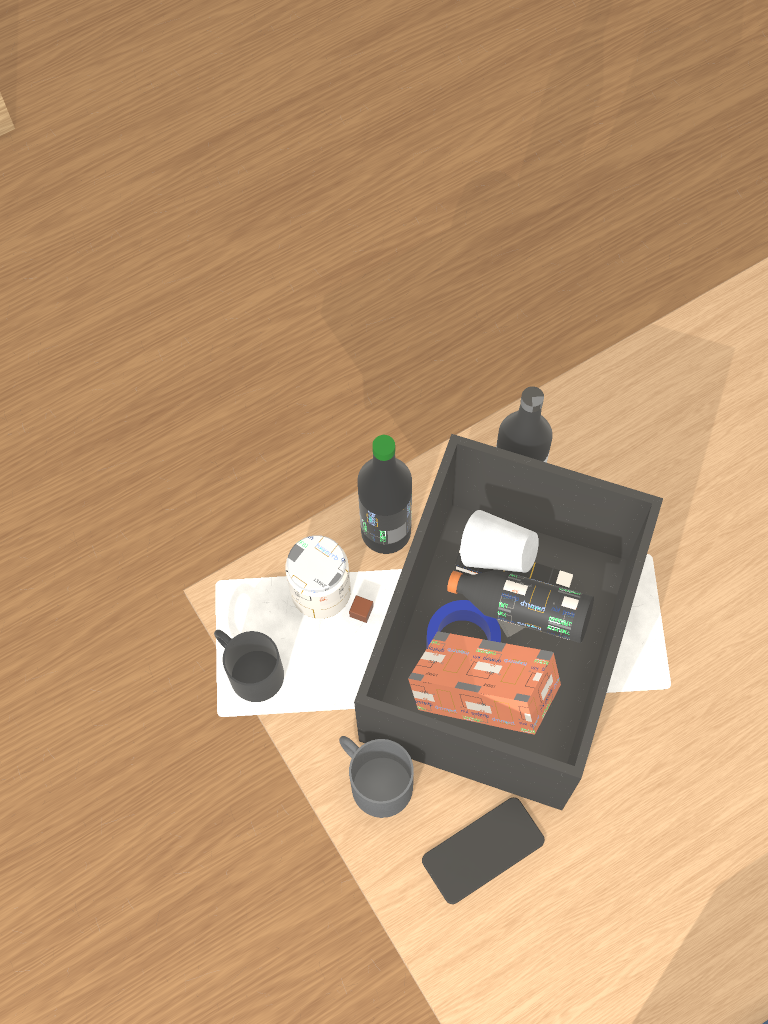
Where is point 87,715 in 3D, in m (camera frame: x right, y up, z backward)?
(-0.586, -0.402, -2.692)

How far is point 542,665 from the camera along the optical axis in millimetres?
1788

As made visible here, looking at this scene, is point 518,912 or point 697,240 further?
point 697,240

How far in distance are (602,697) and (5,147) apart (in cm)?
219.4

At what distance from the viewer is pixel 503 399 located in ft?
9.68

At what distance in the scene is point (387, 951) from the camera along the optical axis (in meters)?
2.52

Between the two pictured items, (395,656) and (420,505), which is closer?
(395,656)

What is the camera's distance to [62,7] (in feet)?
11.10

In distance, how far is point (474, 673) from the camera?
1.81 meters

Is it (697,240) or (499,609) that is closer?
(499,609)

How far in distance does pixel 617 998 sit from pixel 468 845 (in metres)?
0.28

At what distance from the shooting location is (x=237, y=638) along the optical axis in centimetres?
190.7

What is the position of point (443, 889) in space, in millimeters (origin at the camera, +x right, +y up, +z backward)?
(81, -512, -1847)

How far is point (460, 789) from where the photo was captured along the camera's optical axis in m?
1.91

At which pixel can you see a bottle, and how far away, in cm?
(526, 602), 184.2 cm

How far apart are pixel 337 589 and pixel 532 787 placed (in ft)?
1.25

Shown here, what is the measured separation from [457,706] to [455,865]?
22.7 centimetres

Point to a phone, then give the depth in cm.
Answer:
[483,850], 186.7 cm

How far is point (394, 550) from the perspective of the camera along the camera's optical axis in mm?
2037
